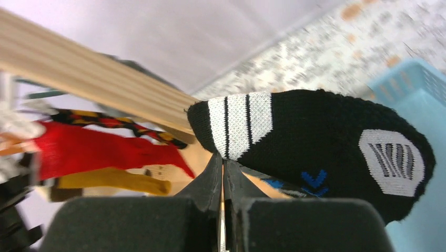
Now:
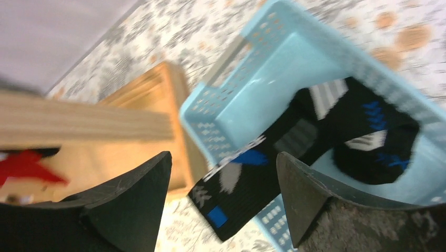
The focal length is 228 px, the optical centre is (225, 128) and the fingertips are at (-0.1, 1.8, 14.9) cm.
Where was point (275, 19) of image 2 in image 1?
[407, 76]
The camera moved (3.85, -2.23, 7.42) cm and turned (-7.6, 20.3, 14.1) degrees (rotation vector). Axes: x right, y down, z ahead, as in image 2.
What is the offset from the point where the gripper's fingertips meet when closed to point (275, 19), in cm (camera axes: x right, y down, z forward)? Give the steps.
In image 1: (407, 76)
Lens distortion: small, but the parallax is too slight for a reliable depth
Depth by eye ≈ 29.0 cm
Right of the camera ≈ 6.5 cm
Down from the camera ≈ -14.1 cm
Offset = (right, down, depth) − fingertips = (6.5, -14.1, 29.0) − (-0.1, 1.8, 14.9) = (6.6, -15.9, 14.1) cm
Between the fingers? no
